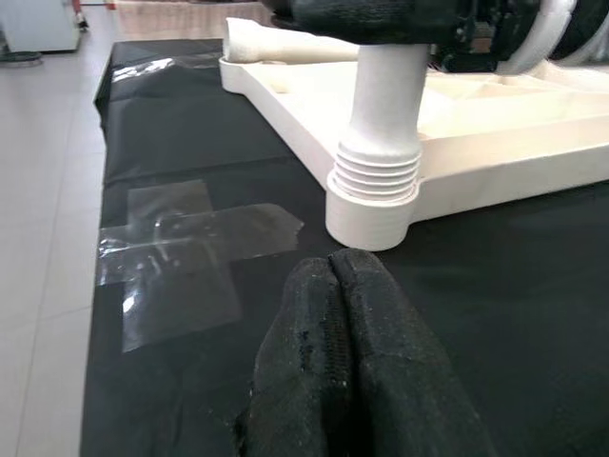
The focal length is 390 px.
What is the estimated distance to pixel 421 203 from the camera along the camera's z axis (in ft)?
0.777

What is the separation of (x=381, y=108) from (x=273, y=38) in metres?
0.308

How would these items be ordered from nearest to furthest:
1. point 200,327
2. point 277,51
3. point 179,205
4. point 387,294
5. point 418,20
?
point 387,294, point 418,20, point 200,327, point 179,205, point 277,51

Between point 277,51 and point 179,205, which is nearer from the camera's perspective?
point 179,205

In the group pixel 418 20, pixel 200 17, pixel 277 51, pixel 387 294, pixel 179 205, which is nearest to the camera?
pixel 387 294

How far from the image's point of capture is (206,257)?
0.222 m

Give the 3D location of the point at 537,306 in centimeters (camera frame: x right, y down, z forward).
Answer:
(12.0, 4.1, 20.3)

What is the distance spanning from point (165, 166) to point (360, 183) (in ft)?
0.573

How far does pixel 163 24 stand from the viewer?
1056 mm

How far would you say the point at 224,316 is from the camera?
0.189m

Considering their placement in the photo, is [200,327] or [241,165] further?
[241,165]

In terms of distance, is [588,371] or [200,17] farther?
[200,17]

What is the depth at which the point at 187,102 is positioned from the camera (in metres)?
0.409

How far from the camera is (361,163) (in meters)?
0.196

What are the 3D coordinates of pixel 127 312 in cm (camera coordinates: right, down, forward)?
(-8.6, 4.0, 18.4)

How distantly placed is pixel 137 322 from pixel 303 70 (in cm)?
34.3

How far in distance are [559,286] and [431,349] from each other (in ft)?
0.636

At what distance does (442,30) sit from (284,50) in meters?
0.326

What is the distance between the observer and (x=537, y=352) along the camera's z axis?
0.179 metres

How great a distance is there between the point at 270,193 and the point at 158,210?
0.076m

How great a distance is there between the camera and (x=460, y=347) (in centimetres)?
18.0

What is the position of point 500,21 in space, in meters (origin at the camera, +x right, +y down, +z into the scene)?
(0.076, -0.081, 0.152)

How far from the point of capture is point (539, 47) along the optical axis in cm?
15.6
